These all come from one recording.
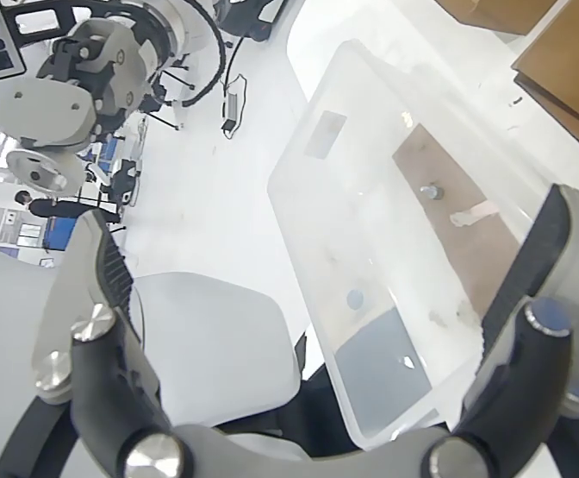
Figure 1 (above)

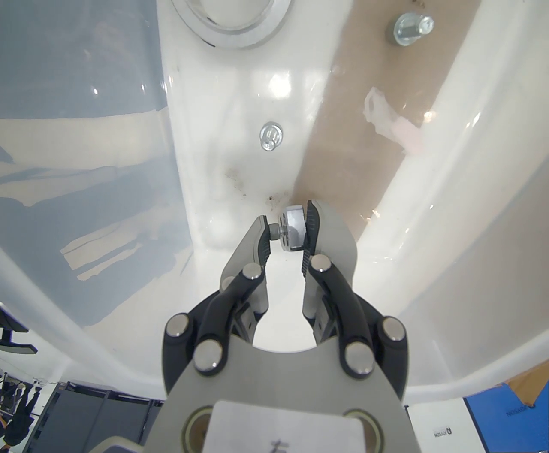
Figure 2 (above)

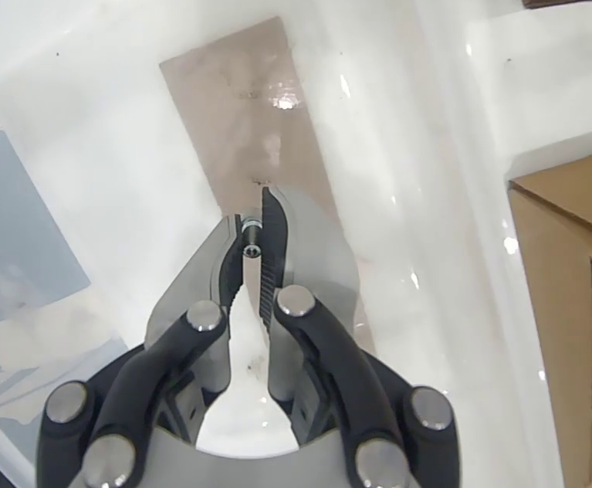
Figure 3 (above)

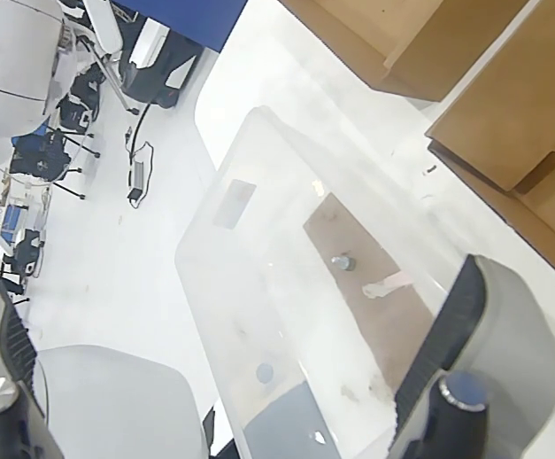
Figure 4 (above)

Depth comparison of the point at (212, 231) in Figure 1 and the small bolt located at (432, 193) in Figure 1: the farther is the point at (212, 231) in Figure 1.
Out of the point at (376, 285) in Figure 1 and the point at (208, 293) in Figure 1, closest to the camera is the point at (376, 285) in Figure 1.
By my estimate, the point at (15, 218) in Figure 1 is 477.0 centimetres from the camera.
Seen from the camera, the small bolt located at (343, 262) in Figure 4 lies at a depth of 40.6 centimetres.
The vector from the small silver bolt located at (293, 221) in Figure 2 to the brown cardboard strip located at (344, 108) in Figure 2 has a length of 6.7 centimetres.
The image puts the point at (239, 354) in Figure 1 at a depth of 48.2 centimetres.
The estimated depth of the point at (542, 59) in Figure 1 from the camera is 23.9 centimetres.
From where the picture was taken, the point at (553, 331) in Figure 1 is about 7.1 centimetres away.
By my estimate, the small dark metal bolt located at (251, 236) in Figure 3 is 11.8 centimetres from the camera.
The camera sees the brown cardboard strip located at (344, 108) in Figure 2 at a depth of 10.8 centimetres.
